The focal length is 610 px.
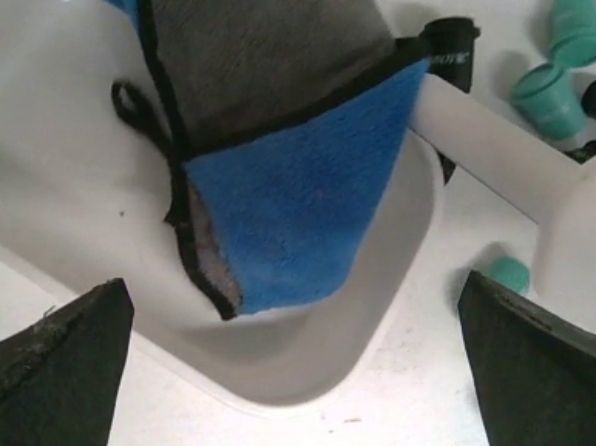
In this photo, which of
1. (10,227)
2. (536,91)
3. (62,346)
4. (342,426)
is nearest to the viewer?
(62,346)

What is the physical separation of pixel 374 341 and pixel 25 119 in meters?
0.208

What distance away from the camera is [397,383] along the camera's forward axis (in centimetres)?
35.4

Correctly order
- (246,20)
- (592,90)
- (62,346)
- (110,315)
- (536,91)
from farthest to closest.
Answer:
1. (592,90)
2. (536,91)
3. (246,20)
4. (110,315)
5. (62,346)

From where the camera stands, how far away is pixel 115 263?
31.1cm

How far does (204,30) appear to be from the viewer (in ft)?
0.898

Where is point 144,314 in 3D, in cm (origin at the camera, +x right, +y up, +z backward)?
(-8.0, -4.7, -31.3)

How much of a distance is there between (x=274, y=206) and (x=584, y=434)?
0.187 m

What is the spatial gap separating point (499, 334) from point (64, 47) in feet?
0.910

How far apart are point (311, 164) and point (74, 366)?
167mm

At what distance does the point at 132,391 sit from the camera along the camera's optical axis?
1.006 feet

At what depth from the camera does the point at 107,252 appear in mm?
310

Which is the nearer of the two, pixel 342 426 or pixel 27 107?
pixel 27 107

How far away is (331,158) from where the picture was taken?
0.258 metres

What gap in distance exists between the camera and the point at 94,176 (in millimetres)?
312

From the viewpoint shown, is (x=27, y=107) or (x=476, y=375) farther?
(x=27, y=107)

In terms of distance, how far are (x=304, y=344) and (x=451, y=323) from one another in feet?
0.321

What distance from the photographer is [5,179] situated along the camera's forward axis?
297 millimetres

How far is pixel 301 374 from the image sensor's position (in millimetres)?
302

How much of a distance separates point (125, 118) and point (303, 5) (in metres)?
0.112

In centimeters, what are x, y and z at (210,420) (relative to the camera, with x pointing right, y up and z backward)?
(-4.6, -10.3, -31.8)

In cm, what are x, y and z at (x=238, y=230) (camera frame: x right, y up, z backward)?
(-2.7, -0.3, -27.2)

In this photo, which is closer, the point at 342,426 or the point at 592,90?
the point at 342,426
